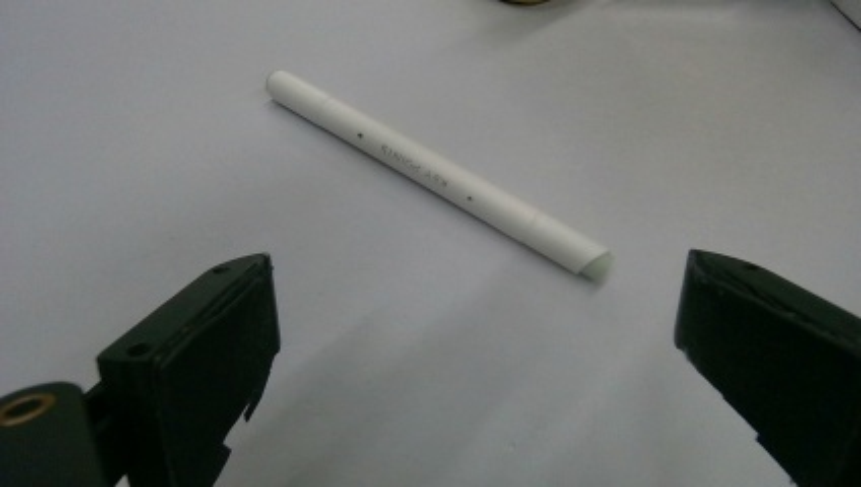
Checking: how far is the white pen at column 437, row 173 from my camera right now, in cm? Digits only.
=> 15.5
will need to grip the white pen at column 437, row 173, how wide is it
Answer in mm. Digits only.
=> 12
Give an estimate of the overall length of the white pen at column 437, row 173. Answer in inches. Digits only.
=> 5.7
